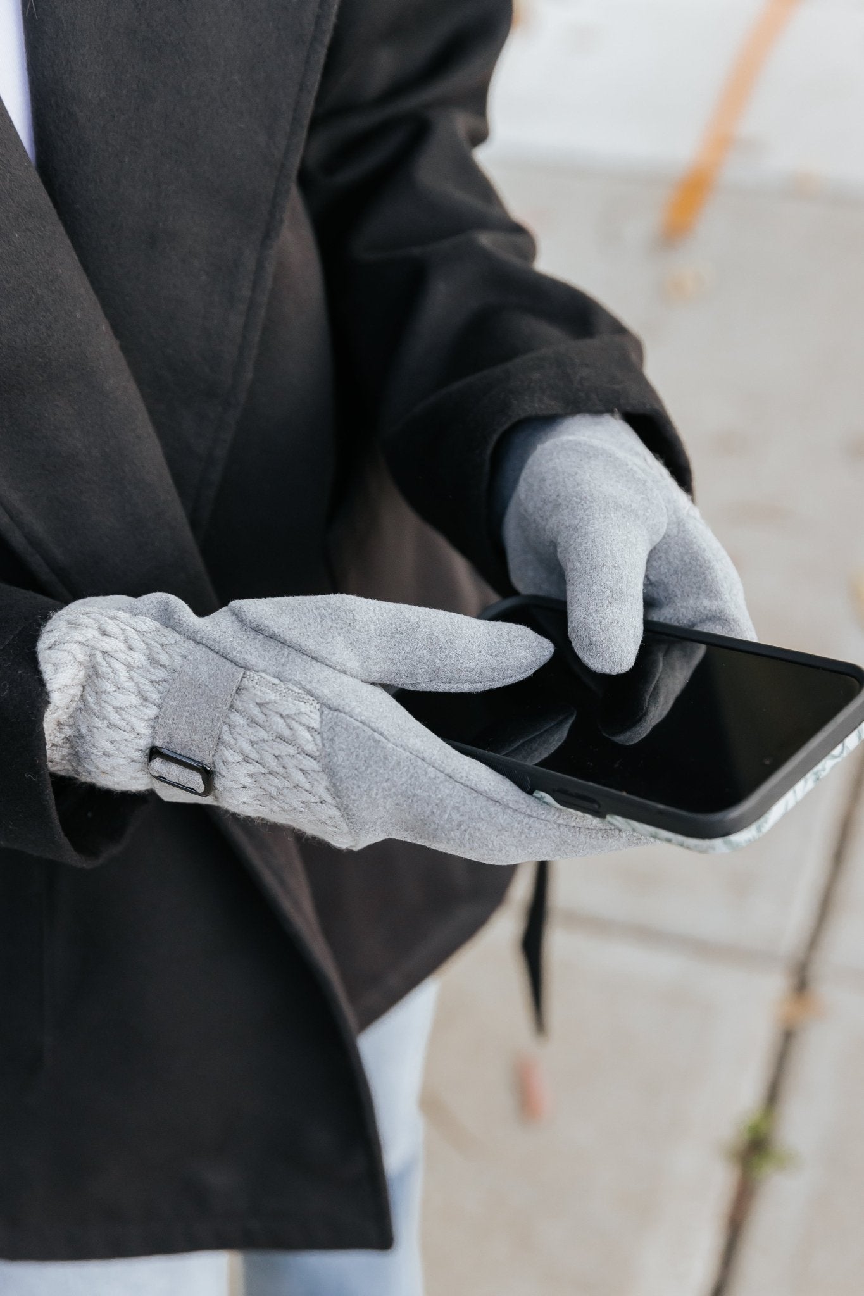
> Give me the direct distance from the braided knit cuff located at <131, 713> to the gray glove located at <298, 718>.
Approximately 5.7 cm.
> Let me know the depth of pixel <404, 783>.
Roughly 60.4 cm.
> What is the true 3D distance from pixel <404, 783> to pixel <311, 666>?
About 5.0 cm apart.
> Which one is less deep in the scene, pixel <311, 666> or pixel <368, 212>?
Pixel <311, 666> is nearer the lens.
